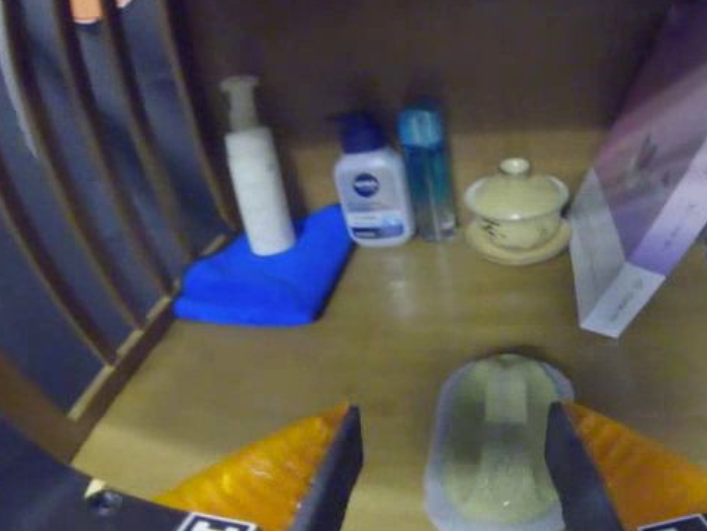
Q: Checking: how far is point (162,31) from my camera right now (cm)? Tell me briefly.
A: About 36.9 cm from the camera.
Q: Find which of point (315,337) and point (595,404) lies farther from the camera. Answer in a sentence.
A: It would be point (315,337).
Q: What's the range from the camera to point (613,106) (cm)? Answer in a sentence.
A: Its depth is about 32.7 cm.
